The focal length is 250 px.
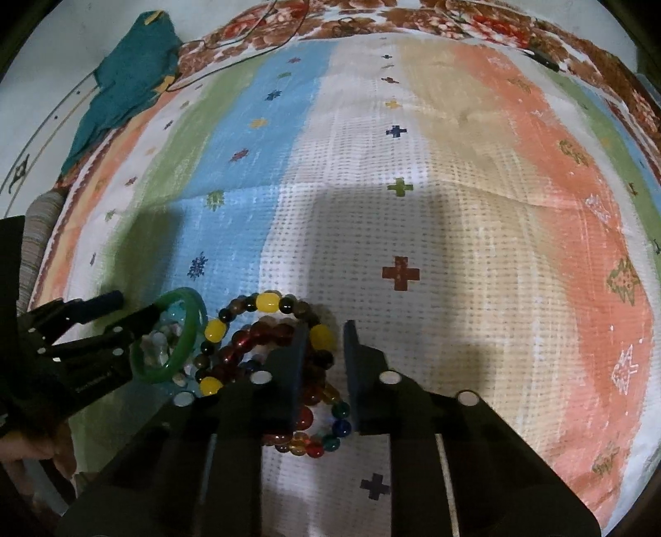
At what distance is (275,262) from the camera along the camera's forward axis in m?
0.15

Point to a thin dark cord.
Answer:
(257, 27)

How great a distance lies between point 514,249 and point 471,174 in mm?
61

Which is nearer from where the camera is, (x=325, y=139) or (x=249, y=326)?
(x=249, y=326)

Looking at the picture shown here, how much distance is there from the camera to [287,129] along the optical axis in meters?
0.21

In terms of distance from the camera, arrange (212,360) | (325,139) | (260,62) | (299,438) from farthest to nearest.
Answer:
(260,62) > (325,139) > (212,360) > (299,438)

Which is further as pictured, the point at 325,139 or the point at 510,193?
the point at 325,139

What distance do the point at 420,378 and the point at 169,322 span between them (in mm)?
166

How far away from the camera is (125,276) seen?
18.1 centimetres

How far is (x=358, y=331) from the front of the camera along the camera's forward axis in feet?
0.41

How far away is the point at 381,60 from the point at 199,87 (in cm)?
33.1

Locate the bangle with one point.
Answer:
(186, 330)

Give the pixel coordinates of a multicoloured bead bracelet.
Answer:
(326, 433)

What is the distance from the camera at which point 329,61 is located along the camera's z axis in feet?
0.89

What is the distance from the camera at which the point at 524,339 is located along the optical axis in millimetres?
103

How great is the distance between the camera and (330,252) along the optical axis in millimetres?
145

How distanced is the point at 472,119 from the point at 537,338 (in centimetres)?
19.1

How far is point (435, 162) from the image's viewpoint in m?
0.16

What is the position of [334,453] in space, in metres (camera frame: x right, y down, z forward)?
(0.002, 0.092, 0.103)

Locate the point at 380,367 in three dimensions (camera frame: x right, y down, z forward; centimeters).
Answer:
(1.8, 3.5, 8.6)
